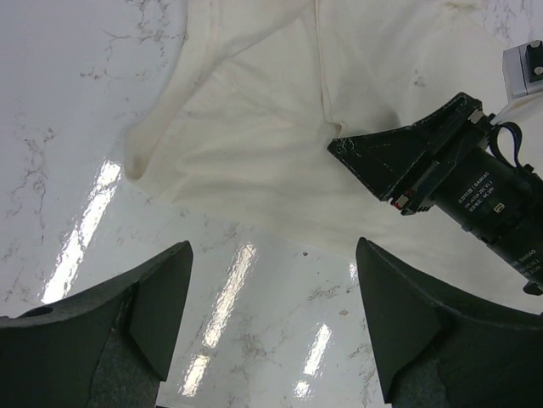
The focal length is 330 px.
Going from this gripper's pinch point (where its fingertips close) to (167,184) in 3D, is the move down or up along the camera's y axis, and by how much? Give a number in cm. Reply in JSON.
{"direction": "up", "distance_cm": 3.7}

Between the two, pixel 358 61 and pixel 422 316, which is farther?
pixel 358 61

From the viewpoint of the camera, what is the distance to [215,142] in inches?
12.13

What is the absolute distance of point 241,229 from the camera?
325mm

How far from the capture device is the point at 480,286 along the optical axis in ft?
1.484

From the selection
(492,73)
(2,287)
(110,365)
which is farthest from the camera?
(492,73)

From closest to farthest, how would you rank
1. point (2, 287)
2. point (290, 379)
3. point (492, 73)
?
1. point (2, 287)
2. point (290, 379)
3. point (492, 73)

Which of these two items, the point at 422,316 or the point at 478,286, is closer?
the point at 422,316

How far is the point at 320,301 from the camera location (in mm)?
363

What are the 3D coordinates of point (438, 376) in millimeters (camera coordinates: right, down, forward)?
(36, 38, 73)

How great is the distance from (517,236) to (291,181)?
19.4 cm

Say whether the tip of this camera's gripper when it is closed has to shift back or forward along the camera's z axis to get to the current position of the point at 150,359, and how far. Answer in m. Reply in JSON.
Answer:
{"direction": "back", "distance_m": 0.050}

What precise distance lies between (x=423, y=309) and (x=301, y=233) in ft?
0.882

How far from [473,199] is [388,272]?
184 millimetres

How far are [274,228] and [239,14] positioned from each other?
20.6cm

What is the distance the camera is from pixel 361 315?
1.262ft

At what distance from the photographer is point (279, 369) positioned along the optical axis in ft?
1.152

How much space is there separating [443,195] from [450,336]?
21.9cm

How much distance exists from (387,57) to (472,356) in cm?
37.7

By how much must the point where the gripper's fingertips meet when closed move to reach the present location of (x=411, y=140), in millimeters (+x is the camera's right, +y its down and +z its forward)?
(112, -72, 123)

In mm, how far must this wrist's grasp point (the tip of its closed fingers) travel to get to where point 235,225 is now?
177

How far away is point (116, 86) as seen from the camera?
277 millimetres

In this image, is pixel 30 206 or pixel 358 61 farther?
pixel 358 61

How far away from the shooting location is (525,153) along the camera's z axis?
1.531 feet

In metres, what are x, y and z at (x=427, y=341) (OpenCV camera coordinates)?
(0.036, 0.032, 0.078)

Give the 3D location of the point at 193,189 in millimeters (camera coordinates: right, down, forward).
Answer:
(-76, -15, 305)

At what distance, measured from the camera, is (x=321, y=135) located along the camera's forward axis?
346 mm
